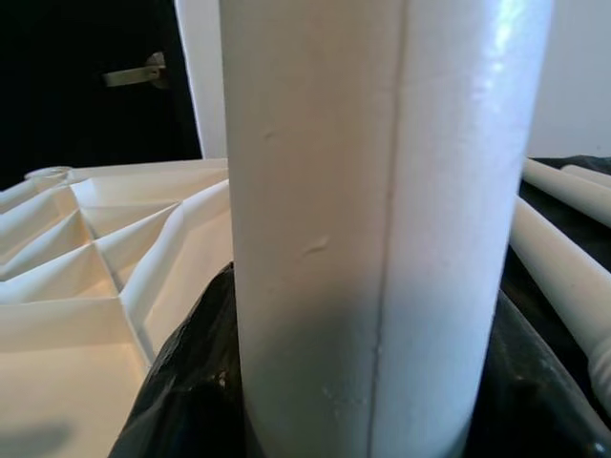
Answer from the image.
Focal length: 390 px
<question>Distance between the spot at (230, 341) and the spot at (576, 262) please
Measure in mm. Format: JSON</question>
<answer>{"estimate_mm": 224}</answer>
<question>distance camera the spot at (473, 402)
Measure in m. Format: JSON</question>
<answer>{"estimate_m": 0.060}</answer>
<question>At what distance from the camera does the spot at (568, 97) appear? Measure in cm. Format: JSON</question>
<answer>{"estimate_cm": 57.0}</answer>
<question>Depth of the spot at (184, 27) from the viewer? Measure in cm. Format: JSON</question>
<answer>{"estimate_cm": 58.5}</answer>
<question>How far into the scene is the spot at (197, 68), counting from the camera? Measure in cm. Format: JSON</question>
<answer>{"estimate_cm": 60.7}</answer>
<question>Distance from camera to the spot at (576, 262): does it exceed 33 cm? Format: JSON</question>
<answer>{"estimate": false}</answer>
